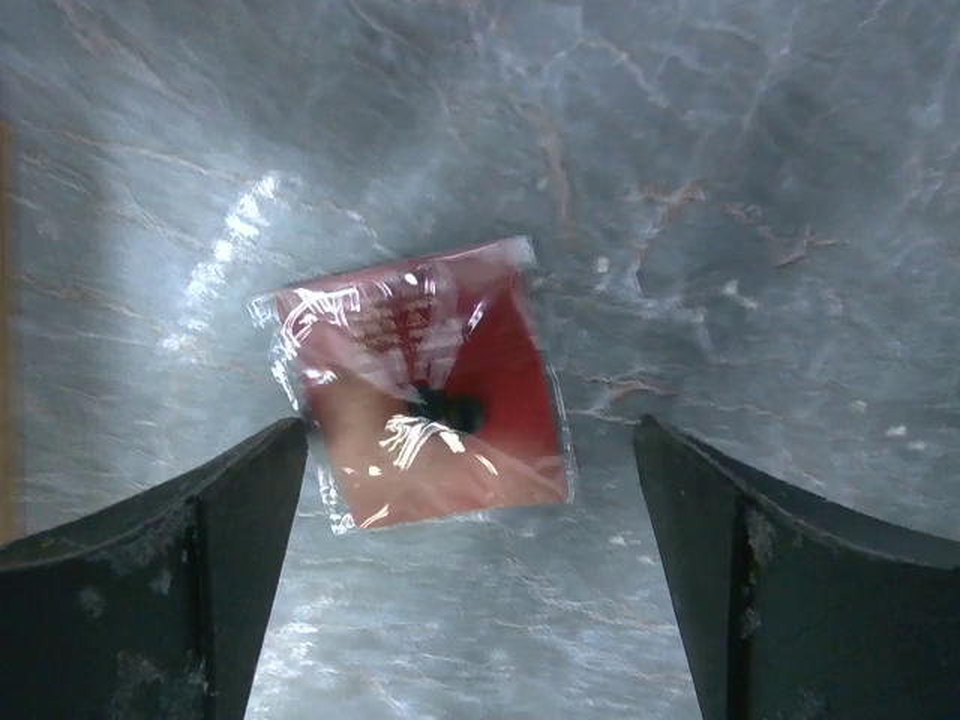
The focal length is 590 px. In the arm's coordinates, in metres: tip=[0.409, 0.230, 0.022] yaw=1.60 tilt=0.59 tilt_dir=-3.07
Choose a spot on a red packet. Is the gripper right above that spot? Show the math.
Red packet: pixel (411, 360)
Where the gripper would land: (468, 432)
Gap right in the picture ≈ -0.013 m
Gap up in the picture ≈ 0.019 m
Picture right, in the arm's axes = (cos(yaw), sin(yaw)) = (cos(1.60), sin(1.60)) = (-0.029, 1.000)
Picture up, in the arm's axes = (-sin(yaw), cos(yaw)) = (-1.000, -0.029)
Move = gap right * picture right + gap up * picture up = -0.013 * (-0.029, 1.000) + 0.019 * (-1.000, -0.029) = (-0.019, -0.014) m
Goal = tip + move = (0.409, 0.230) + (-0.019, -0.014) = (0.390, 0.216) m
Distance to move = sqrt((-0.019)^2 + (-0.014)^2) = 0.024 m
Lined up (within 0.02 m)? 0.024 >= 0.02, so no
